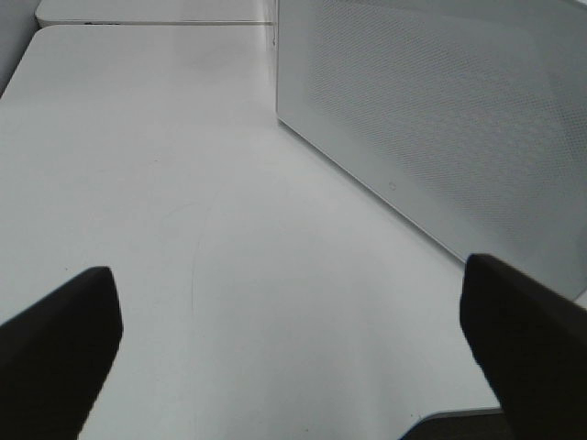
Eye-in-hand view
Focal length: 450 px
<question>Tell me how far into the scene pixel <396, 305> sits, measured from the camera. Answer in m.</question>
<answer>0.400</answer>
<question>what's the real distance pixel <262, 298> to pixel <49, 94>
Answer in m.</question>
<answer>0.396</answer>
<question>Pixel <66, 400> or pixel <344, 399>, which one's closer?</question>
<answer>pixel <66, 400></answer>
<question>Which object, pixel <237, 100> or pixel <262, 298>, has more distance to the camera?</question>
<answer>pixel <237, 100></answer>
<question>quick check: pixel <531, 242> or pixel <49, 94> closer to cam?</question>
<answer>pixel <531, 242></answer>
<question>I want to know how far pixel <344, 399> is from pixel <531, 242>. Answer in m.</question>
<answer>0.178</answer>
